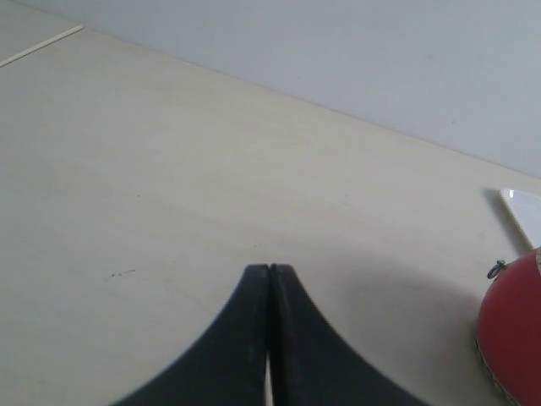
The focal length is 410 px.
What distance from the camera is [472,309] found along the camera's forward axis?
39.3 centimetres

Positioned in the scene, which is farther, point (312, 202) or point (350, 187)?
point (350, 187)

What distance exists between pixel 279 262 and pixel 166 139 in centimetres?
20.3

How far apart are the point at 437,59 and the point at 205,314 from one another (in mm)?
482

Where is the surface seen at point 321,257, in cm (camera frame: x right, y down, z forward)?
(4.9, 6.9, 39.1)

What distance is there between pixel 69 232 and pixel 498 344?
1.140 ft

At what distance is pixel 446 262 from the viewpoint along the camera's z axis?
0.437 m

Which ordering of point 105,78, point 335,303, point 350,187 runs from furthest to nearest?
1. point 105,78
2. point 350,187
3. point 335,303

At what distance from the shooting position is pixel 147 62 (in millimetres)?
621

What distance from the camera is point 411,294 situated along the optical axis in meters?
0.385

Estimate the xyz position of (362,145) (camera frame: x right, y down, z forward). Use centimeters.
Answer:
(13.3, -5.5, 59.6)

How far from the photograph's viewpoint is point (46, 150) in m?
0.403

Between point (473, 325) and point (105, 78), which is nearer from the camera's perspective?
point (473, 325)

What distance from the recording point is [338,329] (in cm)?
33.2

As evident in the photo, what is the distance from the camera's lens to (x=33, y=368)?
0.812 feet

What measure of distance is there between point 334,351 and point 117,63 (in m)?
0.596

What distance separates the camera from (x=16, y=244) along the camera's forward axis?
311mm
